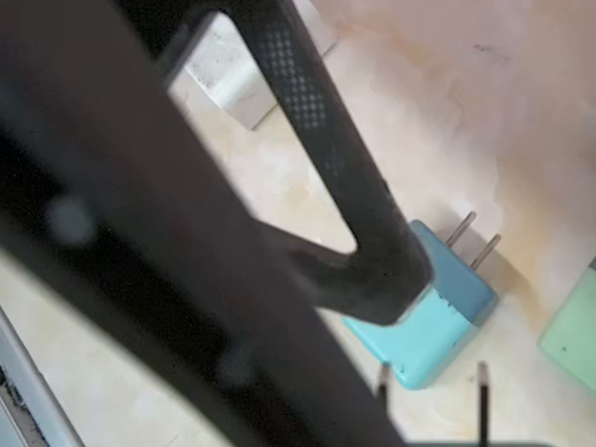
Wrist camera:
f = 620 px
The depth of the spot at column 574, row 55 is 0.237 metres.
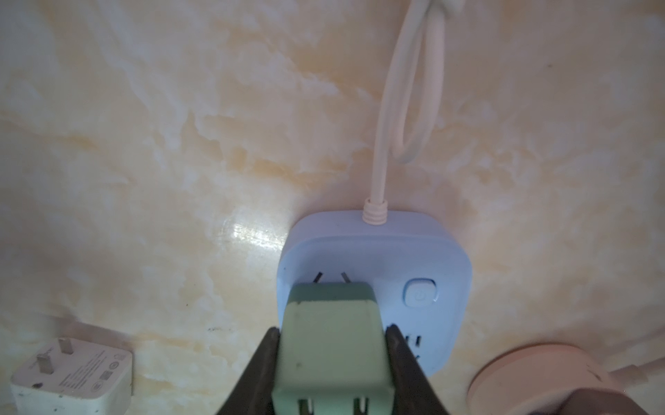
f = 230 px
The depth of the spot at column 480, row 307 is 0.158 metres.
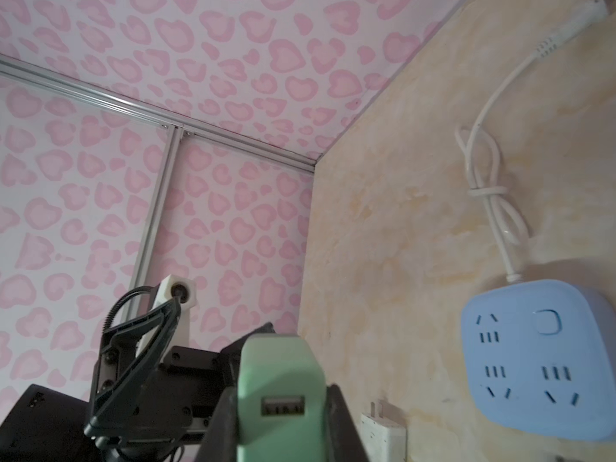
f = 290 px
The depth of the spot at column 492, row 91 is 0.349 metres.
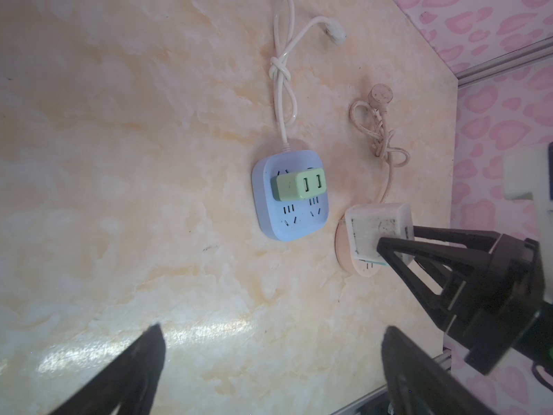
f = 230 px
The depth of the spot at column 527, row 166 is 0.146 metres.
